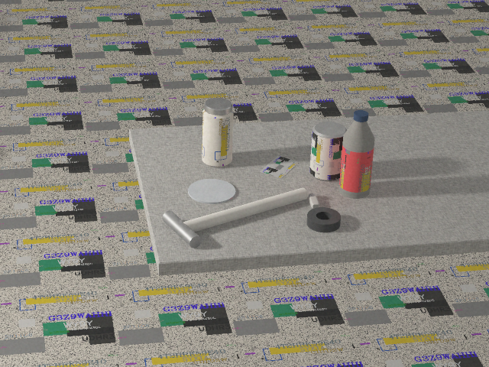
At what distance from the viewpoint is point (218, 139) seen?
2.622 metres

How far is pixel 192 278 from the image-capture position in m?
3.705

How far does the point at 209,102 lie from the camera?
2621mm

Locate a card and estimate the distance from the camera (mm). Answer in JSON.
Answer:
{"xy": [279, 167], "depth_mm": 2673}

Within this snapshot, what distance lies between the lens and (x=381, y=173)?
2.663 m

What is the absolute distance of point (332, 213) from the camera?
2471 mm

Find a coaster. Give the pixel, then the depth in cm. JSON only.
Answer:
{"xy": [212, 191], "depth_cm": 256.3}

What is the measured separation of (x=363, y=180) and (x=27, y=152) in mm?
2092

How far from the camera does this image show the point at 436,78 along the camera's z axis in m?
5.049

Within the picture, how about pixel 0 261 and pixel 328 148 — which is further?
pixel 0 261

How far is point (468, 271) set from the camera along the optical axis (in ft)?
12.442

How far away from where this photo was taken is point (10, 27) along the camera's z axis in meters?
5.366

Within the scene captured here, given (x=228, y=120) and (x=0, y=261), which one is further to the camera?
(x=0, y=261)

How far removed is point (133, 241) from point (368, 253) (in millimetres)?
1591

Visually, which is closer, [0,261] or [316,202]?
[316,202]

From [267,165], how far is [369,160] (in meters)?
0.255

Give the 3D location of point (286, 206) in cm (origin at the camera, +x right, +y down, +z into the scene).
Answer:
(8.6, 4.7, 252.9)

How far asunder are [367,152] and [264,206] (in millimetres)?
239

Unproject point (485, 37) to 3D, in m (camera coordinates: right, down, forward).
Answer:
(1.073, -0.648, 5.448)
